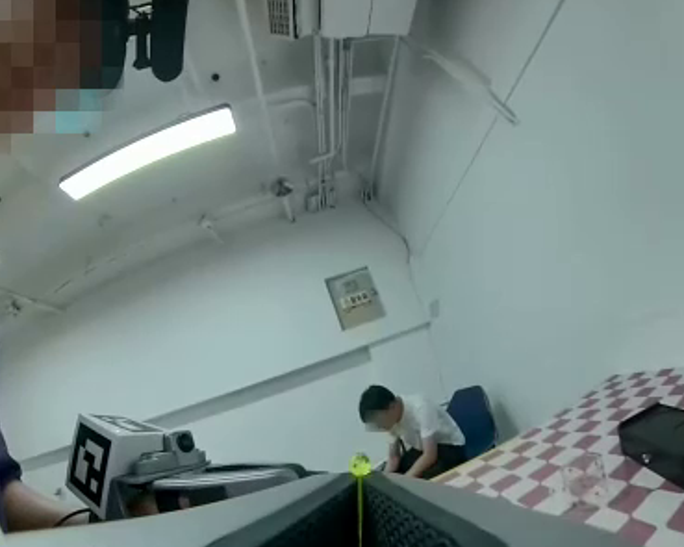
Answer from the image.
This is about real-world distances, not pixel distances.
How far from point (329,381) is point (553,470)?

About 223.6 centimeters.

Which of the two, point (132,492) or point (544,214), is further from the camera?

My answer is point (544,214).

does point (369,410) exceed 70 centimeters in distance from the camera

Yes

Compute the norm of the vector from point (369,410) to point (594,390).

They're about 116.9 centimeters apart.

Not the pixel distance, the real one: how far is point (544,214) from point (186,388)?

Approximately 316.0 centimeters.

